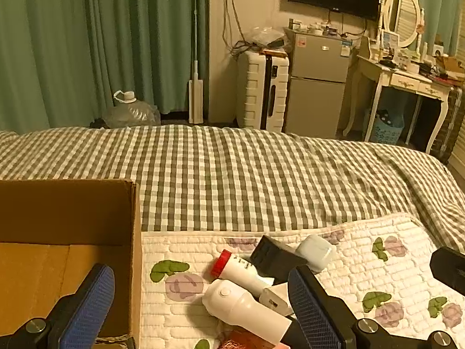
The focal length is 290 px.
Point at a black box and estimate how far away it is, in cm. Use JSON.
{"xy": [277, 258], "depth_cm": 32.6}
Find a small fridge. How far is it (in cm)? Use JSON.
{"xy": [316, 85], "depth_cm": 164.9}
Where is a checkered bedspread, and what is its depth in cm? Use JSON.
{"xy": [256, 173], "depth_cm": 47.1}
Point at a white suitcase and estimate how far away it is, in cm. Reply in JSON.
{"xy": [263, 90], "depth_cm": 167.4}
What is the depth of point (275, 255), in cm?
32.6
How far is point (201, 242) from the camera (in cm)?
38.7
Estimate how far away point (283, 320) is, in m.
0.268
